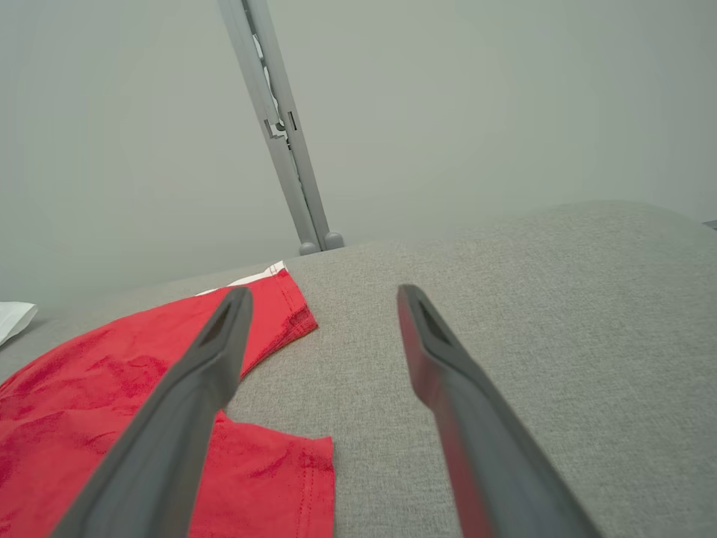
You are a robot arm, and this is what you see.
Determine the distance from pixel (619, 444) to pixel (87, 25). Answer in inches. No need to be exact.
34 inches
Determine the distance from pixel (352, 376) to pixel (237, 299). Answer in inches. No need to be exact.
7 inches
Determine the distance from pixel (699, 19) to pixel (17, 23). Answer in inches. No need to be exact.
45 inches
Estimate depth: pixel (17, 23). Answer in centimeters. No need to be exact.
54 centimeters
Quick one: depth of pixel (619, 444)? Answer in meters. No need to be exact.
0.20 meters
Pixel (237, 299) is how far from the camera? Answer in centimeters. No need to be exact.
10 centimeters
